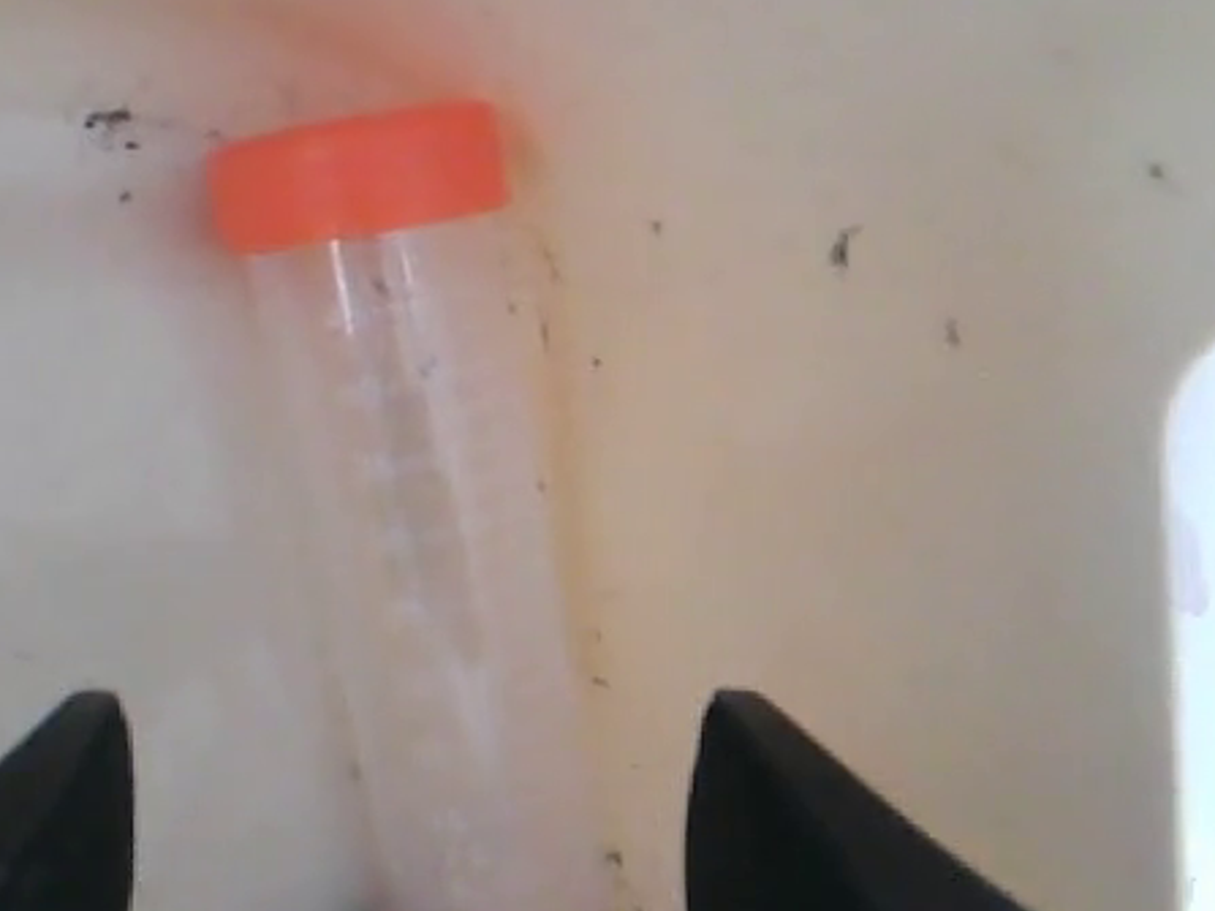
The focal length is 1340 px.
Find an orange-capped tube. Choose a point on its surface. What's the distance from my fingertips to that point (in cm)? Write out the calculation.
Where the fingertips would meet: at (420, 789), depth: about 12.0 cm
Orange-capped tube: at (395, 305), depth: about 15.7 cm
Forward = object depth - fingertip depth = 15.7 - 12.0 = 3.7 cm
Right of the fingertips: about -0.3 cm
Down from the fingertips: about -4.7 cm
Distance = sqrt(forward^2 + right^2 + down^2) = sqrt(3.7^2 + (-0.3)^2 + (-4.7)^2) = 6.0 cm
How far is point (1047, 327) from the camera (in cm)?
11.9
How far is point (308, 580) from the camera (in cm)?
17.3
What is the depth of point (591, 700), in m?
0.183
